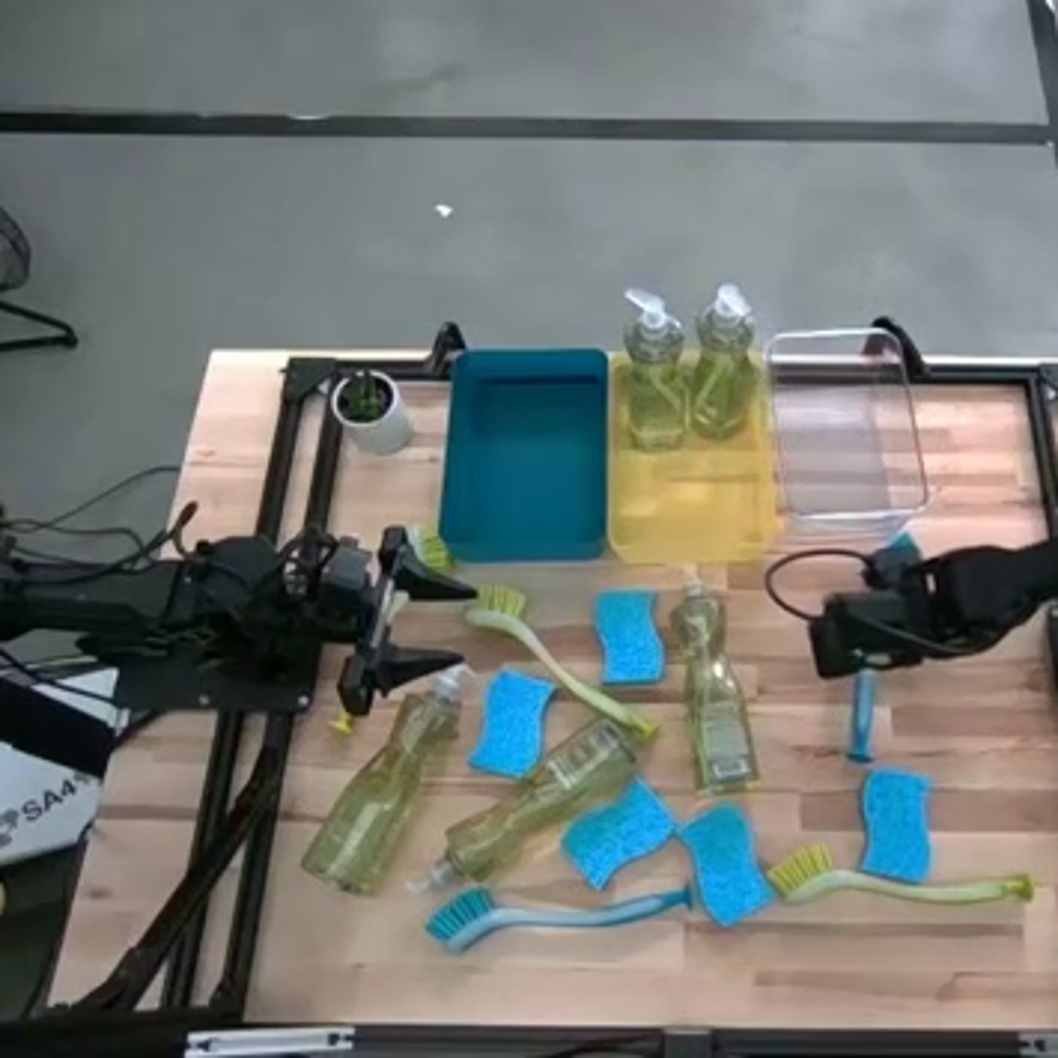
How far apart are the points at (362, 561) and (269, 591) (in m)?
0.079
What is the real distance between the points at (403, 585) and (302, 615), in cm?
10.4
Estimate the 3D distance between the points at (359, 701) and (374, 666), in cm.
3.3
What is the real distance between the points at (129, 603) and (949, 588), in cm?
72.4
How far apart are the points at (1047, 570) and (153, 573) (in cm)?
77.8
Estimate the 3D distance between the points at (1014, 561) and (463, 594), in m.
0.499
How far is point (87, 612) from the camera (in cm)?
87.0
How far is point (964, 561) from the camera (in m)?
0.796
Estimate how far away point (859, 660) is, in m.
0.943
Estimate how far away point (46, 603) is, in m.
0.854
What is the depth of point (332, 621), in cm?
84.4
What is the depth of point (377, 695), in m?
0.867
